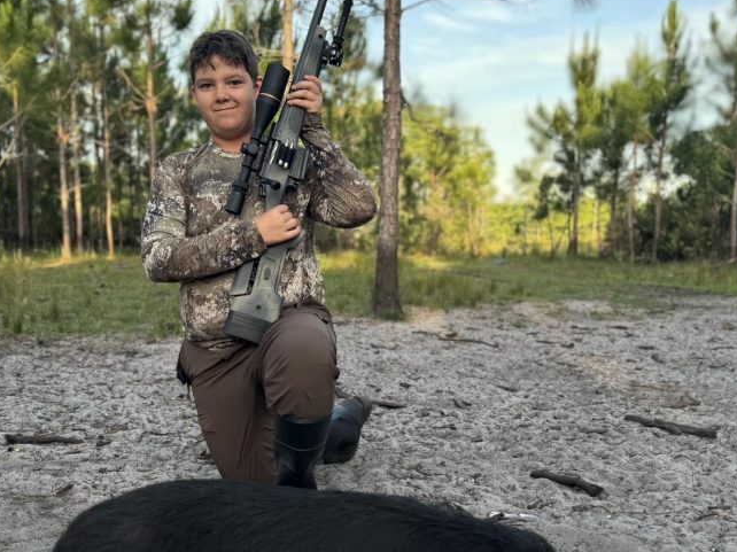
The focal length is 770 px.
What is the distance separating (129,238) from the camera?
36.7m

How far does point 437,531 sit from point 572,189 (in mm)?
33327

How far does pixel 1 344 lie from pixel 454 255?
27558 mm

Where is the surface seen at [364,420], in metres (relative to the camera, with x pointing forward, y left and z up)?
(3.98, 0.02, -0.76)

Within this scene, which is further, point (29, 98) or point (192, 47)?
point (29, 98)

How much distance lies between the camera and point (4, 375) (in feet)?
19.4

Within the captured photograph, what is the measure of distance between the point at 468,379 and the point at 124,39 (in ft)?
65.8

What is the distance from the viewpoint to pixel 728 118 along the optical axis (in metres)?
24.1

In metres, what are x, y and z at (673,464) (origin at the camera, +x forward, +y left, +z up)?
(4.26, -1.70, -1.06)

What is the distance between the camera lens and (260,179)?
124 inches

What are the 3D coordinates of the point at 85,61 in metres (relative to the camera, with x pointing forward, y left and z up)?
(23.12, 8.37, 6.30)

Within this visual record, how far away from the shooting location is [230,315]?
3.03 metres

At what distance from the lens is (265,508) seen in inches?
88.2

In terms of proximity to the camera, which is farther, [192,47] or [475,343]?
[475,343]

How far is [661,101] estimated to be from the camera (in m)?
27.7

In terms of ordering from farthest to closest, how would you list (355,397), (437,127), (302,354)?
(437,127)
(355,397)
(302,354)

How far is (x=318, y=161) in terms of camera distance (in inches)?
128

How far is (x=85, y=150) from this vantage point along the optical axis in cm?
3161

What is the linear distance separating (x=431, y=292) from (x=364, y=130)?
59.5 feet

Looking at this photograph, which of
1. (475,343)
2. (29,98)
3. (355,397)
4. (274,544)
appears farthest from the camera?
(29,98)

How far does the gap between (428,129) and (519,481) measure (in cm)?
847

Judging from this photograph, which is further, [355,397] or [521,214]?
[521,214]

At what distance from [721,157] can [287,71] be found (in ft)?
82.0
